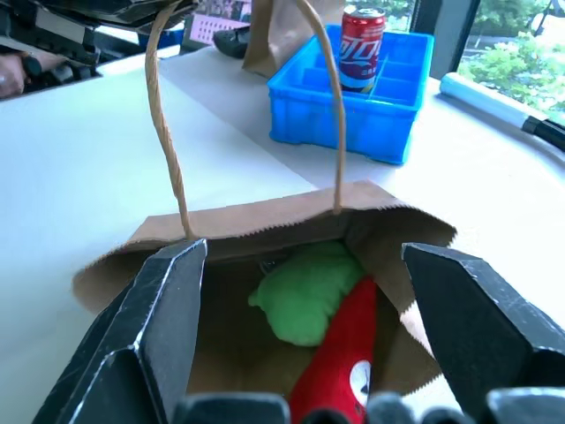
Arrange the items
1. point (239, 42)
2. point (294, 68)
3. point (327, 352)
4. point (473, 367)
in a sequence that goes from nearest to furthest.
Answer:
point (473, 367)
point (327, 352)
point (294, 68)
point (239, 42)

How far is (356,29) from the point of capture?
0.458 metres

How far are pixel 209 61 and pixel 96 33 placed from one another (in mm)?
551

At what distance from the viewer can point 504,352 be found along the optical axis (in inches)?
2.48

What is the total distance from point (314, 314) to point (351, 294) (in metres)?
0.030

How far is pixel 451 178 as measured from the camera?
1.351 feet

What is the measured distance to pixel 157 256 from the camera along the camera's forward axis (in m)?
0.080

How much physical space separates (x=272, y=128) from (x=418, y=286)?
401 millimetres

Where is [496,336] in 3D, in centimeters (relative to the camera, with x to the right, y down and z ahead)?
(4.1, 2.3, 6.5)

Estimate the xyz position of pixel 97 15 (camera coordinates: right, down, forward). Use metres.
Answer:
(-0.076, -0.082, 0.144)

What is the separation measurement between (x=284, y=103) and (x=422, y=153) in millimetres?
188

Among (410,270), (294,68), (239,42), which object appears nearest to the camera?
(410,270)

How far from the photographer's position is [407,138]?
0.421 meters

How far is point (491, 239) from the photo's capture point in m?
0.343

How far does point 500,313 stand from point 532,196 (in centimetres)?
40.6

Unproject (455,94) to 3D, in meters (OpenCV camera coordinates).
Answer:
(0.283, -0.188, 0.554)

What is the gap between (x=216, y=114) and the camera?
529 mm

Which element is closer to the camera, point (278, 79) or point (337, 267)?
point (337, 267)

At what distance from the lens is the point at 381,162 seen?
17.30 inches

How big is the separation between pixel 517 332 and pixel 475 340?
11mm

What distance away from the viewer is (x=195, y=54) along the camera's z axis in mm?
708

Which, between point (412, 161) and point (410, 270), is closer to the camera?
point (410, 270)

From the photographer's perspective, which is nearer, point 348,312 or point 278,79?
point 348,312
